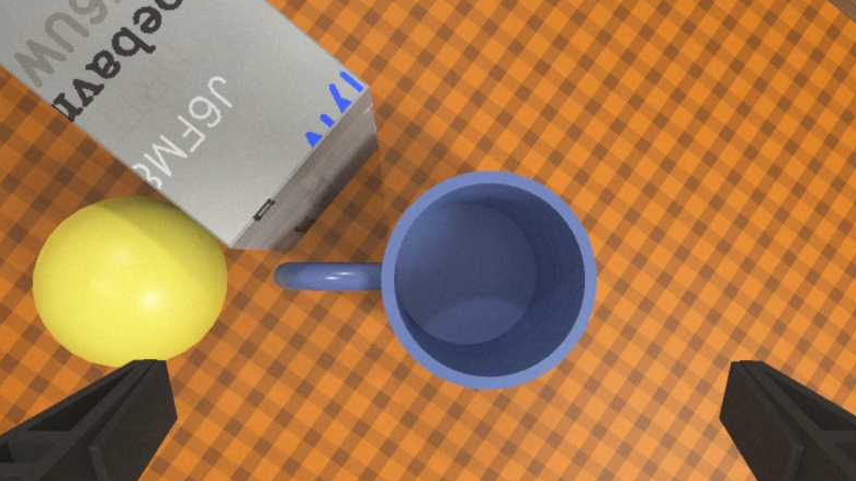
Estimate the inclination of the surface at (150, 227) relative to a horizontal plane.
around 49°
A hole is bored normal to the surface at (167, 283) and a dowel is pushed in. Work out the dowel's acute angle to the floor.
around 53°
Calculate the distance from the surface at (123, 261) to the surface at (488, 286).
around 14.8 cm
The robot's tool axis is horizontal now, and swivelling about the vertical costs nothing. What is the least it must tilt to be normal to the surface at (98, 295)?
around 81°
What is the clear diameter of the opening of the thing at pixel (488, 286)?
around 6.7 cm
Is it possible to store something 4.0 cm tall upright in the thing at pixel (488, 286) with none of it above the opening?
yep
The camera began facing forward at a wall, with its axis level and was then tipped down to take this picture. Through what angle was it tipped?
around 87°
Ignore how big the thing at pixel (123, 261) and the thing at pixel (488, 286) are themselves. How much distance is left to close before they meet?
around 2.2 cm
